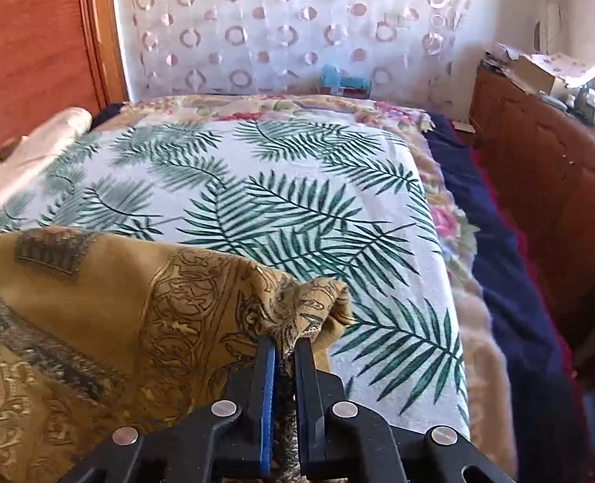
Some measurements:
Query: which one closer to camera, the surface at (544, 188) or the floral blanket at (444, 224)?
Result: The floral blanket at (444, 224) is the nearer one.
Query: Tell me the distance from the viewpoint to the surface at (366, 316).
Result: About 240 mm.
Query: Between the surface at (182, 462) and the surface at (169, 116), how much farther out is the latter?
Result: Close to 1161 mm.
